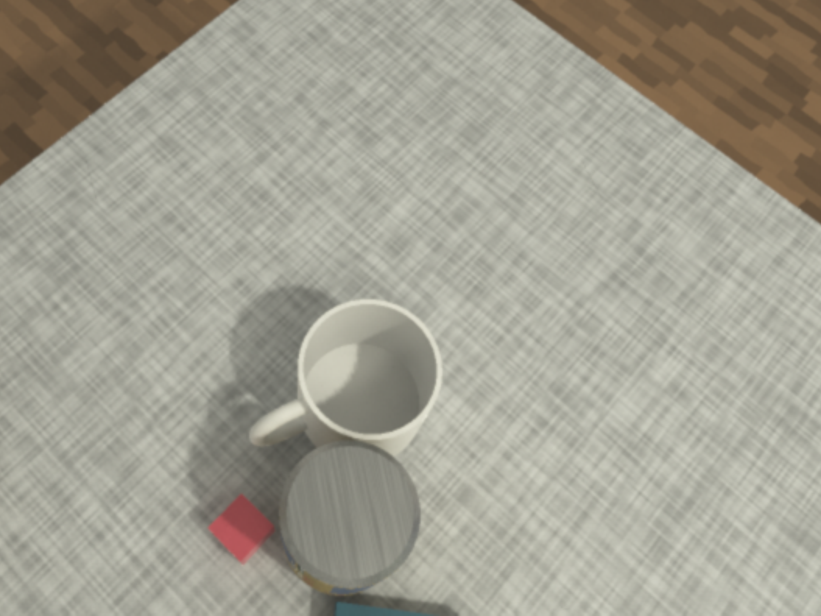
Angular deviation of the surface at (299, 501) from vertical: 90 deg
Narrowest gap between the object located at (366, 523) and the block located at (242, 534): 0.4 centimeters
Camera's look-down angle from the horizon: 69 deg
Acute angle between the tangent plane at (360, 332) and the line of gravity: 0 deg
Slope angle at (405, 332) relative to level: 90 deg
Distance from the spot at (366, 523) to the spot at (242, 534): 10.7 centimeters
